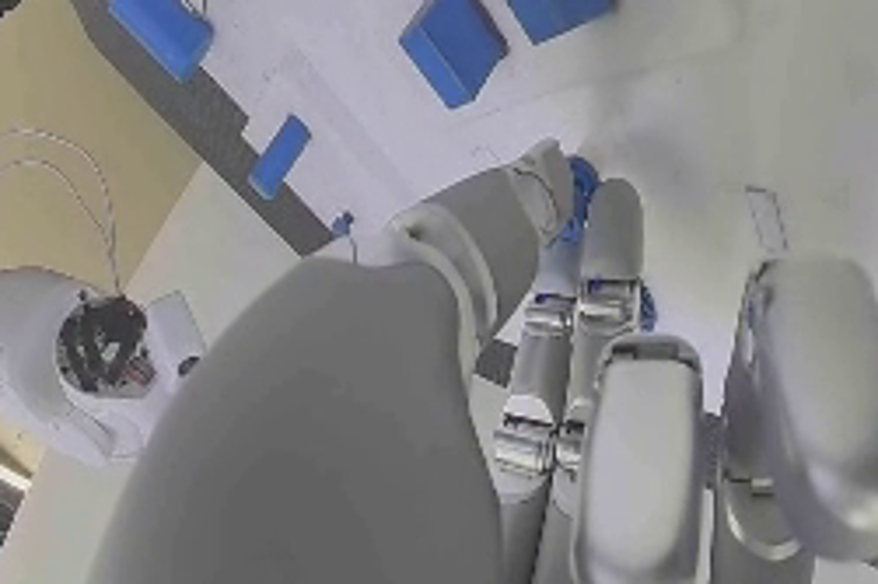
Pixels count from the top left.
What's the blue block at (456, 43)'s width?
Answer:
20 millimetres.
